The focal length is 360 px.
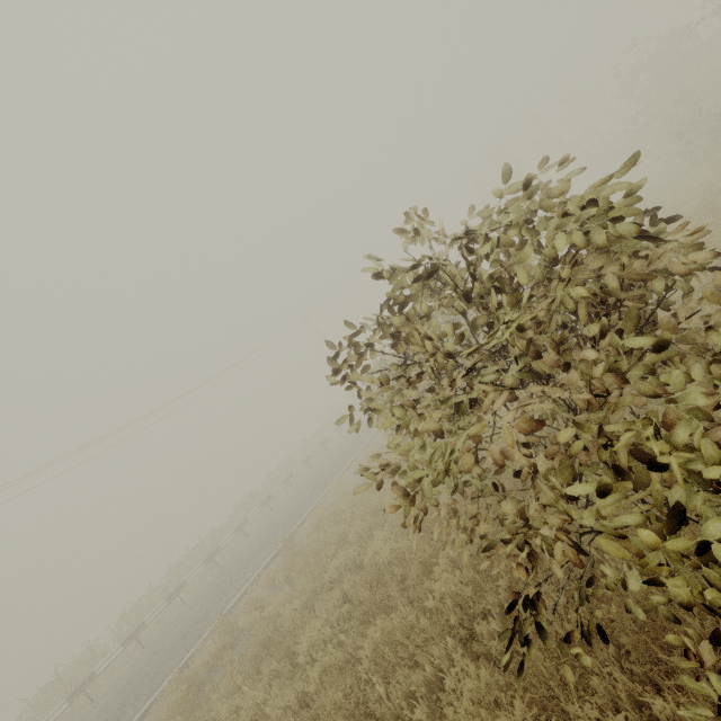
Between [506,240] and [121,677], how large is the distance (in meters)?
19.1

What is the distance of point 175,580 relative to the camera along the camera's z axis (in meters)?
18.6

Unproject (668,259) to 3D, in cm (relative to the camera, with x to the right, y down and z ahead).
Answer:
(192, -63, 225)

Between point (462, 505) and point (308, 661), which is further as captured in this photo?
point (462, 505)

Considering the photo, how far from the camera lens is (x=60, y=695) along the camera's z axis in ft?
49.2

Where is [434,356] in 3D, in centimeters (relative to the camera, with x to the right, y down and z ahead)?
(67, -4, 328)

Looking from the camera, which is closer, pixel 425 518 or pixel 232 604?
pixel 425 518

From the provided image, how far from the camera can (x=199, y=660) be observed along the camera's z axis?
26.7ft

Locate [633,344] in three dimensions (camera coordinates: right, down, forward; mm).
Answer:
(1451, -87, 1914)

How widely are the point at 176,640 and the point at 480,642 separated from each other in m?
12.2

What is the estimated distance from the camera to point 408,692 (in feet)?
12.9

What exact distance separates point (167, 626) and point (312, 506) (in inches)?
314

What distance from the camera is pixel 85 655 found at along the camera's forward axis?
16156 millimetres

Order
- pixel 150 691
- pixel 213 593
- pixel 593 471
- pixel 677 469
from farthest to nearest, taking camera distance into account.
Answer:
pixel 213 593 → pixel 150 691 → pixel 593 471 → pixel 677 469

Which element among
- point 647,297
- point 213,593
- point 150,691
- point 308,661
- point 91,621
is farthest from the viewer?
point 91,621

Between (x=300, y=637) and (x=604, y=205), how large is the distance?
705 cm

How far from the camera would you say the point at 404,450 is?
2.37 metres

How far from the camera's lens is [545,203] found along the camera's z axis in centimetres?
234

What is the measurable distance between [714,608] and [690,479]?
0.49 metres

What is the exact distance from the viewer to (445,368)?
340 cm

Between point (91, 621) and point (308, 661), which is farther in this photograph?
point (91, 621)
